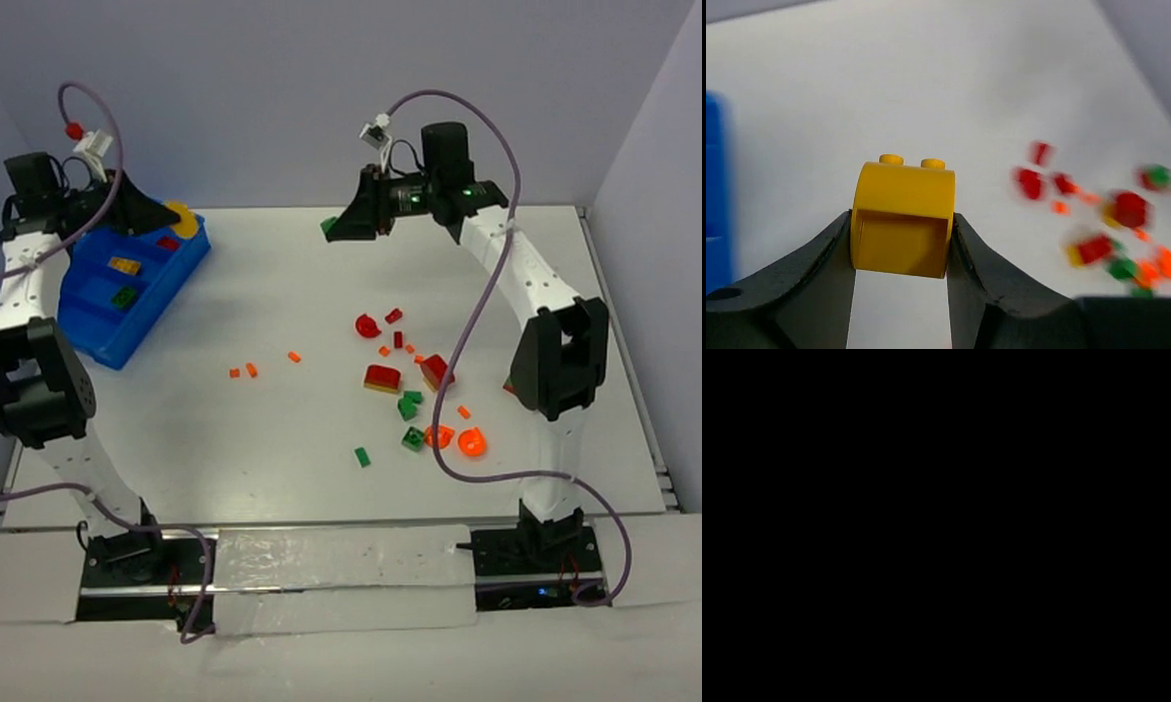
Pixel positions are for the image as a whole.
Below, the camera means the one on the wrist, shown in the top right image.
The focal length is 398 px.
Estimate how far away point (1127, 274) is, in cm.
55.2
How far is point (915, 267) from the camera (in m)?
0.130
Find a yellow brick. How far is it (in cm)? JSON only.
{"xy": [904, 204], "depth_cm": 12.4}
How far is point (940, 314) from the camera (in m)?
0.415
